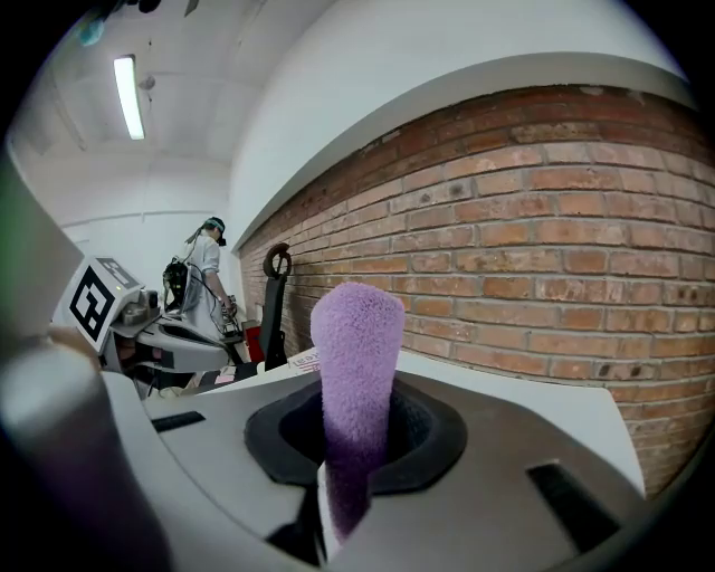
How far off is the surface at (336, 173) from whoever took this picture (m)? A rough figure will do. roughly 0.64 m
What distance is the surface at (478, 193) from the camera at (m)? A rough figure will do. roughly 0.32 m
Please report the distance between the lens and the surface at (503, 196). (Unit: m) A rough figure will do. roughly 0.28 m
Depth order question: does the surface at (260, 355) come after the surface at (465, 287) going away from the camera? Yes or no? yes
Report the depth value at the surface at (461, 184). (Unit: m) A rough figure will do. roughly 0.34 m
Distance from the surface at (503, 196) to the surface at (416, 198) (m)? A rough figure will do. roughly 0.22 m
